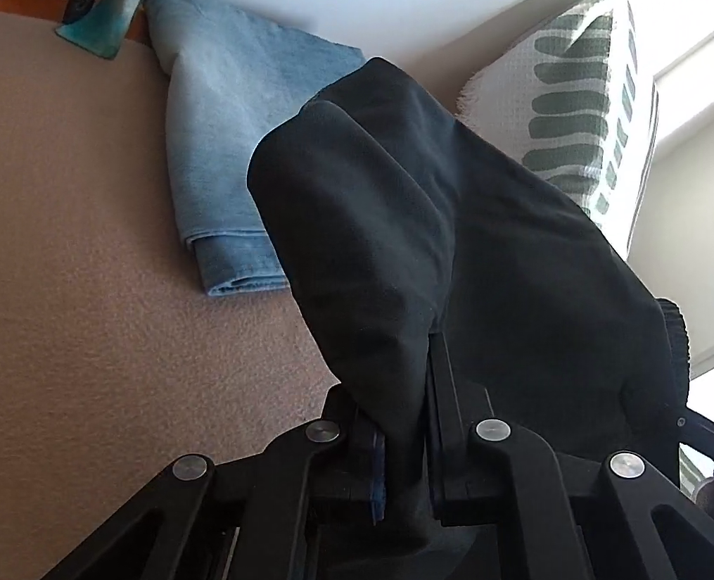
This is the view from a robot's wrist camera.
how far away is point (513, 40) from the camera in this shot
The distance from the camera to point (513, 40) is 56.6 centimeters.
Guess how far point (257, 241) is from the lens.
From the viewpoint of this photo, point (257, 241) is 26.0 centimeters away.
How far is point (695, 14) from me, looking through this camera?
The camera sees point (695, 14) at a depth of 59.0 centimeters.
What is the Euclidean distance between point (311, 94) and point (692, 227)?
The direct distance between point (311, 94) and point (692, 227) works out to 129.3 centimeters.
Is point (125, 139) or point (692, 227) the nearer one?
Between point (125, 139) and point (692, 227), the one more in the foreground is point (125, 139).
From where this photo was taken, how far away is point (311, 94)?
Point (311, 94) is at a depth of 36.0 centimeters.
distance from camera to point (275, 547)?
Point (275, 547) is at a depth of 5.6 centimeters.
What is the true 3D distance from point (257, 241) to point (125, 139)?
From point (257, 241) to point (125, 139) it is 11.6 centimeters.
